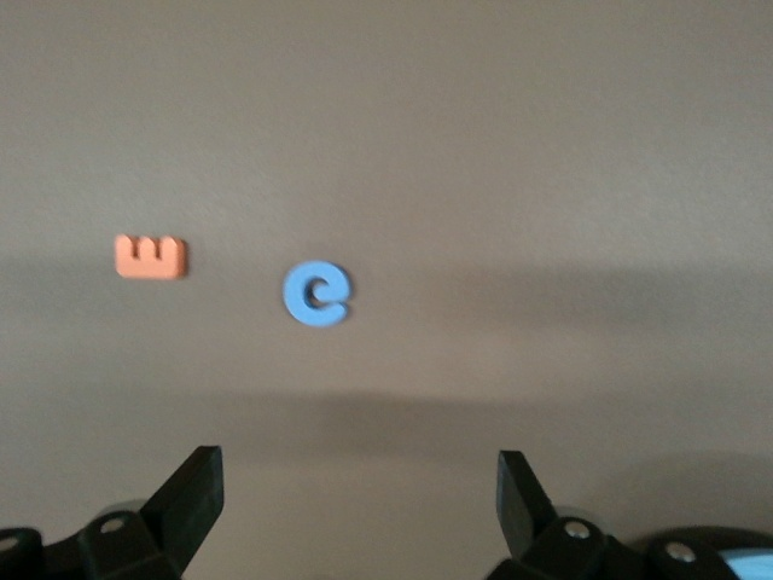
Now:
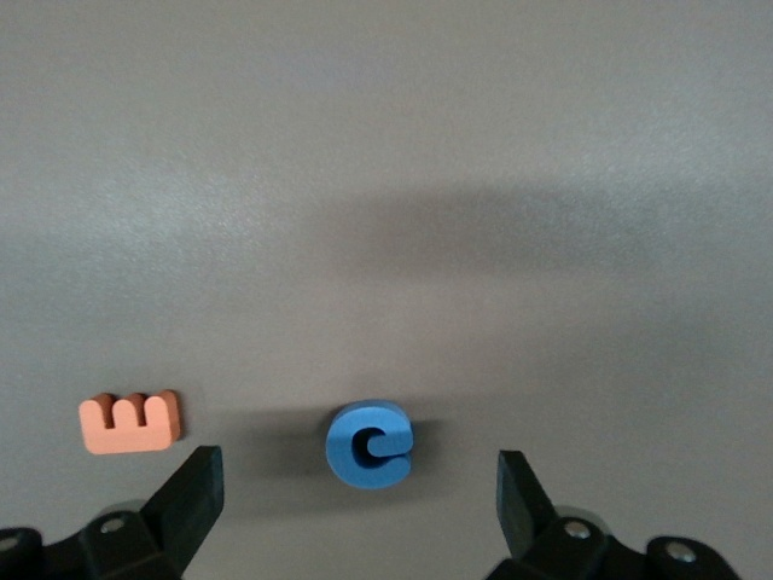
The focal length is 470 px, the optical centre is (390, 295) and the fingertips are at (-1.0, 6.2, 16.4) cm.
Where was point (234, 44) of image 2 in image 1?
out of view
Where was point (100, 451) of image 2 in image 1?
[127, 275]
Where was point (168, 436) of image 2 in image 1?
[176, 272]
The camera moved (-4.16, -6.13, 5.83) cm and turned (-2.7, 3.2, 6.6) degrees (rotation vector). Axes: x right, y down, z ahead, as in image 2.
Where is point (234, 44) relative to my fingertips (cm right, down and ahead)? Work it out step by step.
Match in image 1: out of view, so can't triangulate
Depth ≈ 15.5 cm
Right of the camera = (x − centre x) × depth / focal length = (234 − 390) × 15.5 / 470 = -5.1 cm
Down from the camera = (y − centre y) × depth / focal length = (44 − 295) × 15.5 / 470 = -8.3 cm
From the fingertips = (right, down, depth) − fingertips = (-5.1, -8.3, 15.5) − (-1.0, 6.2, 16.4) = (-4.1, -14.5, -0.9) cm
Would the fingertips close on that exact spot? no
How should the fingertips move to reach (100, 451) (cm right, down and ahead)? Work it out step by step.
Match in image 1: (127, 275)
Lens distortion: small
Without the rotation = (127, 275) rotated by (2.7, -3.2, -6.6) degrees = (89, 285)
Parallax in y = 285 − 451 = -166 px
Pixels from centre = 285 − 295 = -10 px
Depth = (focal length × move down − pixels from centre × move ahead) / parallax = (470 × (-6.13) − (-10) × 5.83) / (-166) = (-2881.1 − (-58.3)) / (-166) = -2822.8 / (-166) = 17.0 cm
Right of the camera = (x − centre x) × depth / focal length = (100 − 390) × 17.0 / 470 = -10.5 cm
Down from the camera = (y − centre y) × depth / focal length = (451 − 295) × 17.0 / 470 = 5.6 cm
From the fingertips = (right, down, depth) − fingertips = (-10.5, 5.6, 17.0) − (-1.0, 6.2, 16.4) = (-9.5, -0.6, 0.6) cm
Would the fingertips close on that exact spot? no
